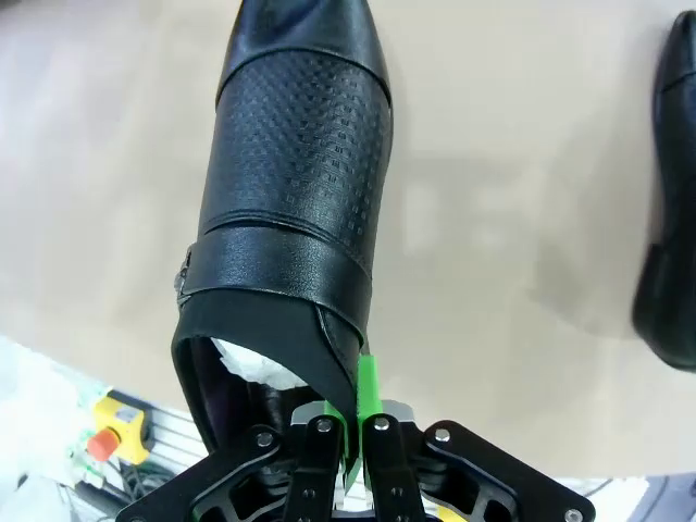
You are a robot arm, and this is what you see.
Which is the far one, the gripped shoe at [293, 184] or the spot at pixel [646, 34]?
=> the spot at pixel [646, 34]
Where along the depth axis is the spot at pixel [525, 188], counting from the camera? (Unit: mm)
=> about 247 mm
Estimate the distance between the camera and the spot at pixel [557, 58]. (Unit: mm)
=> about 223 mm
